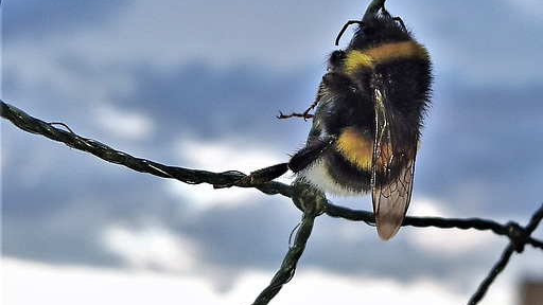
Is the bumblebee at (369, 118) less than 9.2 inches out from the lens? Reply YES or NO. YES
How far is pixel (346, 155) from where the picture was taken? Looks like 5 inches.
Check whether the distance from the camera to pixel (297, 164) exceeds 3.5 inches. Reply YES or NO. YES
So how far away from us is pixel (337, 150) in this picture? It's roughly 5 inches from the lens.
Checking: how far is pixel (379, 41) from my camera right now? Roughly 5 inches from the viewpoint.
